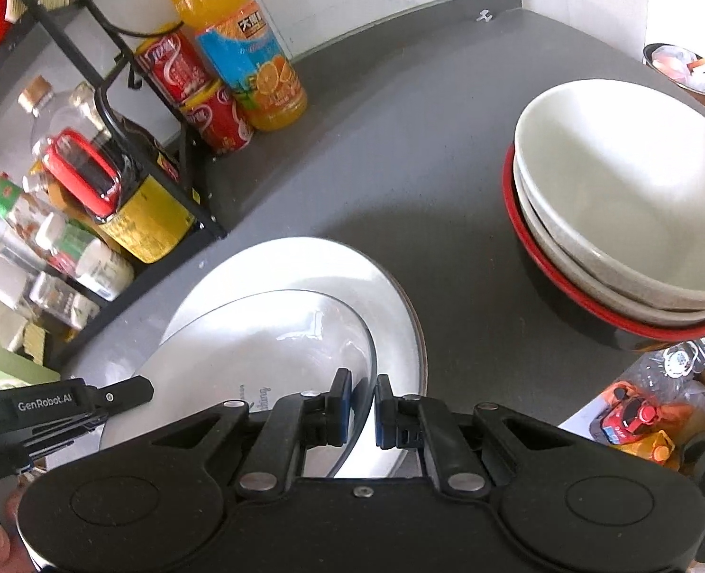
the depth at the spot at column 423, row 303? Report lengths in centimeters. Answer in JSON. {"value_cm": 24}
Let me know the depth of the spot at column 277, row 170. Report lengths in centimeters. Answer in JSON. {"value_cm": 37}
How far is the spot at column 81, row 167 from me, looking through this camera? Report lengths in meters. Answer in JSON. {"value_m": 0.24}
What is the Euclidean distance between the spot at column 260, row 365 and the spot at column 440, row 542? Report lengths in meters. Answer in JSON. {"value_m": 0.17}
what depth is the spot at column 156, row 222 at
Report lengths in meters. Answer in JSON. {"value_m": 0.30}
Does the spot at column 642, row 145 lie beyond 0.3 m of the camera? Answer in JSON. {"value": false}
